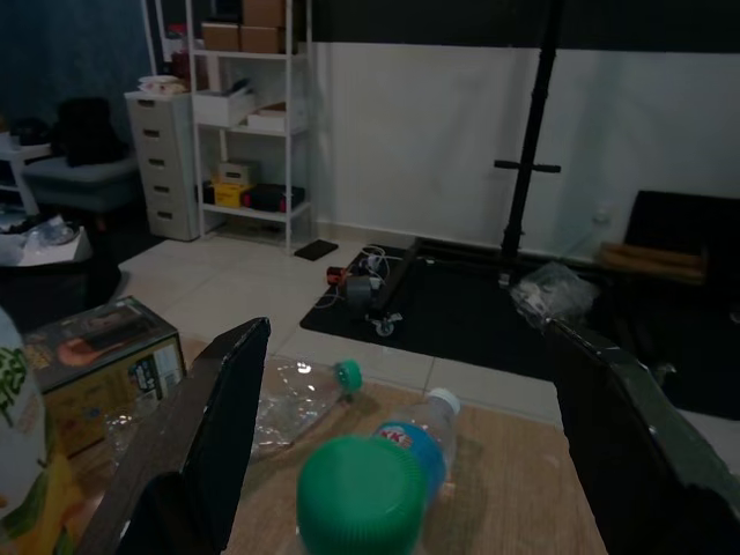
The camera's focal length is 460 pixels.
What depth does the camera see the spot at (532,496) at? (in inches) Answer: Depth: 13.0 in.
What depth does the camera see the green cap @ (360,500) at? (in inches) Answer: Depth: 4.3 in.
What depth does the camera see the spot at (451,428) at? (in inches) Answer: Depth: 13.3 in.
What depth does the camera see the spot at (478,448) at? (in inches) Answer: Depth: 14.5 in.
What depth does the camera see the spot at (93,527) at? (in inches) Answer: Depth: 2.5 in.
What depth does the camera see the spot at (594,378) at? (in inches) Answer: Depth: 3.2 in.
